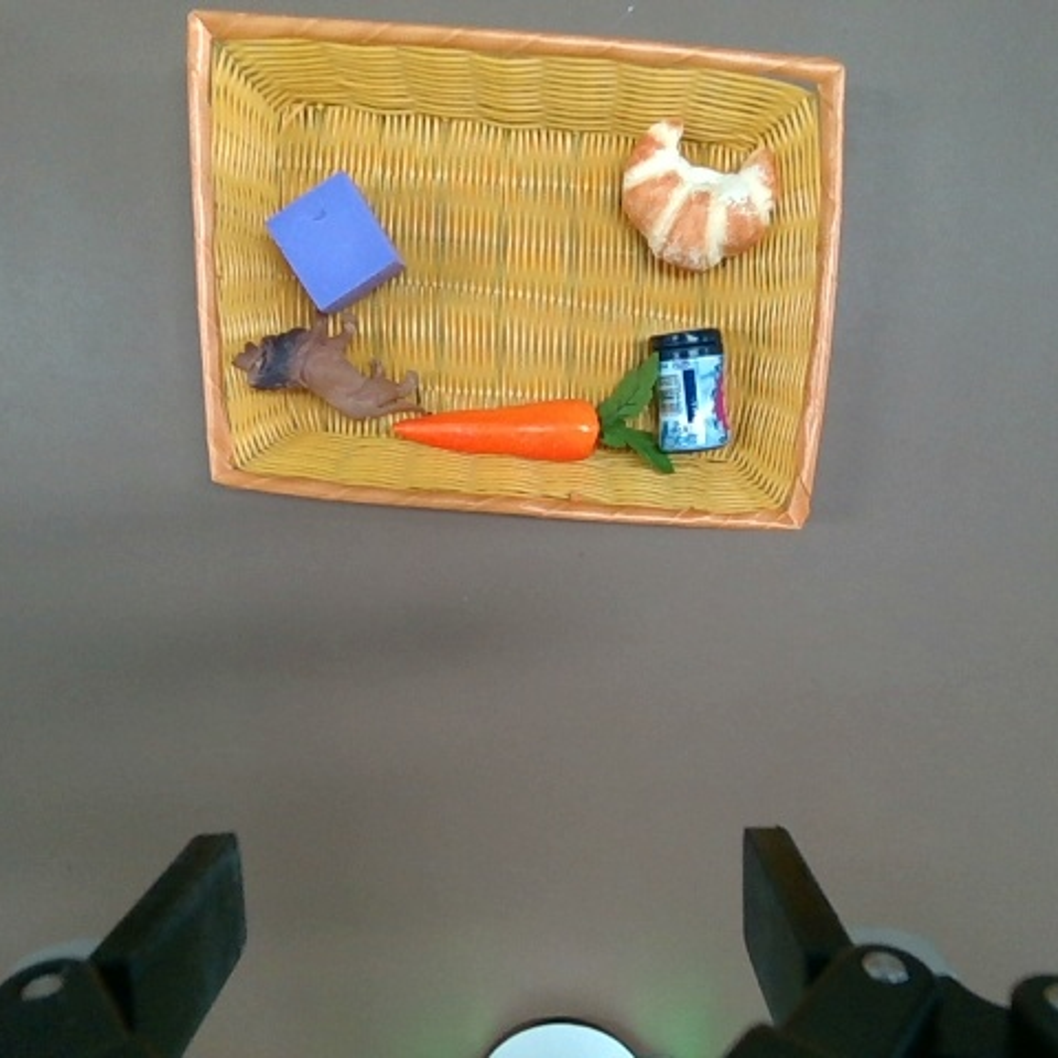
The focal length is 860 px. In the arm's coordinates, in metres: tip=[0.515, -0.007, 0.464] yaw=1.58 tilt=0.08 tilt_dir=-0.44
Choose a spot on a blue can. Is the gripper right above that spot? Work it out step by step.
Blue can: at (691, 353)
Spot straight below the gripper: (550, 506)
Error right in the picture ~ 0.091 m
Error up in the picture ~ 0.097 m
Picture right, in the arm's axes = (cos(yaw), sin(yaw)) = (cos(1.58), sin(1.58)) = (-0.009, 1.000)
Picture up, in the arm's axes = (-sin(yaw), cos(yaw)) = (-1.000, -0.009)
Move = error right * picture right + error up * picture up = 0.091 * (-0.009, 1.000) + 0.097 * (-1.000, -0.009) = (-0.098, 0.090) m
New position = tip + move = (0.515, -0.007) + (-0.098, 0.090) = (0.417, 0.083) m
Distance to move = sqrt((-0.098)**2 + 0.090**2) = 0.133 m
Lined up (within 0.02 m)? 0.133 >= 0.02, so no
